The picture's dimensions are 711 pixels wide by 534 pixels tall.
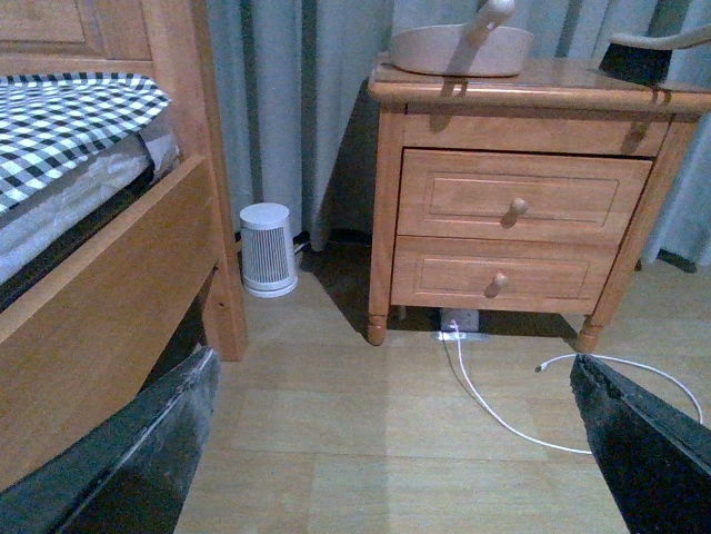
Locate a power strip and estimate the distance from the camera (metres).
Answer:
[460, 325], 0.939 metres

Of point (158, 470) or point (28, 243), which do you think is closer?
point (158, 470)

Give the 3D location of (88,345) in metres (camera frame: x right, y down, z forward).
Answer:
(-0.225, 0.061, 0.370)

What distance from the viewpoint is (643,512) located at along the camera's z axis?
0.254 ft

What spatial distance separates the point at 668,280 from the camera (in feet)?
3.687

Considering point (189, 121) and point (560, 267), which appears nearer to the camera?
point (189, 121)

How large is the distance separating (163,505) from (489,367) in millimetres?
841

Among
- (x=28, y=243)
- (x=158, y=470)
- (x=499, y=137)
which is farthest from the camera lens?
(x=499, y=137)

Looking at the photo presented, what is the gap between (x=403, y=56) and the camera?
2.358 ft

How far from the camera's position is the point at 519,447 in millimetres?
709

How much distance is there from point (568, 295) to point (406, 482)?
444 mm

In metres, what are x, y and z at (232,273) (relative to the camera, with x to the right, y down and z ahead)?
(-0.212, 0.001, 0.767)

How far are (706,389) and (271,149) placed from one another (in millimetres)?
1011

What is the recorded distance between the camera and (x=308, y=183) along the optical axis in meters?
1.114

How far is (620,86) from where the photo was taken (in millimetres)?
645

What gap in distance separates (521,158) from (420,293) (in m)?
0.297

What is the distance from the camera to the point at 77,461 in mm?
66

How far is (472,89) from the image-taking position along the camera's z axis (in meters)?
0.620
